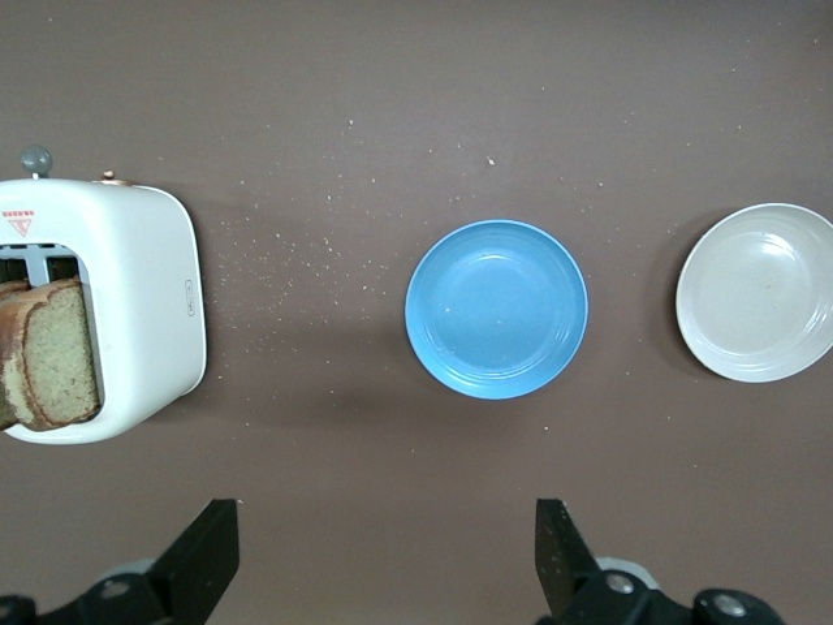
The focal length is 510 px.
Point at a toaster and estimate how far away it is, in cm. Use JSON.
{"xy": [111, 233], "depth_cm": 40.3}
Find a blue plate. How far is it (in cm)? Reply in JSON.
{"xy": [496, 302], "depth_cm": 56.3}
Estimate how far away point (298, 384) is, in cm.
58.6
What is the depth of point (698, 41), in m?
0.523
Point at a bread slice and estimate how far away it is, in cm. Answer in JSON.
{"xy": [47, 374], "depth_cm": 36.4}
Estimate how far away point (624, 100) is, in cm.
53.3
